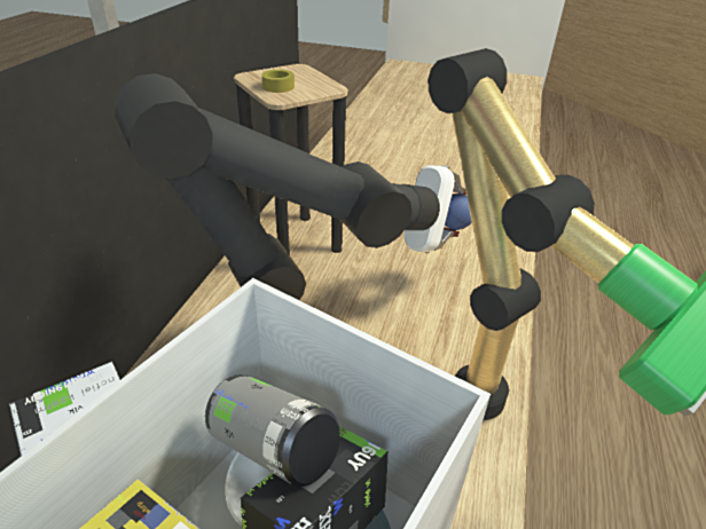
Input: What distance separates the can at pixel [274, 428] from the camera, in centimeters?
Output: 43.8 cm
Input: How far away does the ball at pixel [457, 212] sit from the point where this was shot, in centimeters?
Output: 79.3 cm
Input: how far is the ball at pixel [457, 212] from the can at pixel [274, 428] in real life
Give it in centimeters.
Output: 46.9 cm
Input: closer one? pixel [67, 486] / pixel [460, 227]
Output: Pixel [67, 486]
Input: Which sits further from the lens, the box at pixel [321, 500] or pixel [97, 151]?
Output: Pixel [97, 151]
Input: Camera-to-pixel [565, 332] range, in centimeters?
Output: 189.8 cm
